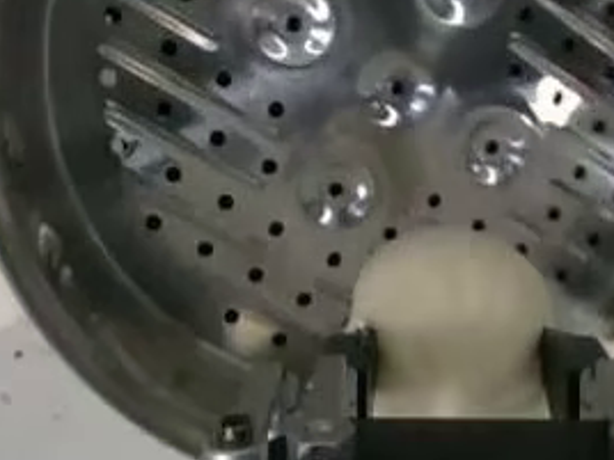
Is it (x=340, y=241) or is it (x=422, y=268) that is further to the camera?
(x=340, y=241)

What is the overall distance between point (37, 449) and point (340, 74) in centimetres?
34.8

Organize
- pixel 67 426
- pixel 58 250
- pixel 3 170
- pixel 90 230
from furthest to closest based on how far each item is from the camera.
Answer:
pixel 67 426
pixel 90 230
pixel 58 250
pixel 3 170

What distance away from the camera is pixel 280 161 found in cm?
33.3

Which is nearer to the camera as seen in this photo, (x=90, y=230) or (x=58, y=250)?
(x=58, y=250)

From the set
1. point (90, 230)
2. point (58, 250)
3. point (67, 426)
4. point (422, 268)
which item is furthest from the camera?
point (67, 426)

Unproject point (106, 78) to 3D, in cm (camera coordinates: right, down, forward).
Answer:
(-7.9, -6.2, 31.8)

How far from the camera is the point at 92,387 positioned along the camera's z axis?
0.278m

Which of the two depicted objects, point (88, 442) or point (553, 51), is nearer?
point (553, 51)

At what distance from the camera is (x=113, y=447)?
1.743 ft

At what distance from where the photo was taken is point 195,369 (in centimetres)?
33.3

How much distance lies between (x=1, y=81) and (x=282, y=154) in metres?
0.113

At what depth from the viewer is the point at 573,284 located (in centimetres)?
35.0

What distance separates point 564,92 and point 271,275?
0.156m

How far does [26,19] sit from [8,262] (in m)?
0.088

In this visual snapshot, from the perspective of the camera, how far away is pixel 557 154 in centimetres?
33.7

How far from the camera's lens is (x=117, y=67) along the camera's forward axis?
0.317 meters

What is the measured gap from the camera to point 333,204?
340mm

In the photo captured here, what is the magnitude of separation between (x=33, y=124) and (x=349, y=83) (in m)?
0.124

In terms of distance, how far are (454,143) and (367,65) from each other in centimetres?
5.2

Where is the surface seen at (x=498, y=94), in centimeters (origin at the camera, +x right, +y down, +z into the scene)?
(8.5, -6.0, 32.8)

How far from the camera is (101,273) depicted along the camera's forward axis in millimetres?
326

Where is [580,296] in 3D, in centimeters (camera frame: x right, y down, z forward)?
(13.0, 3.2, 34.9)
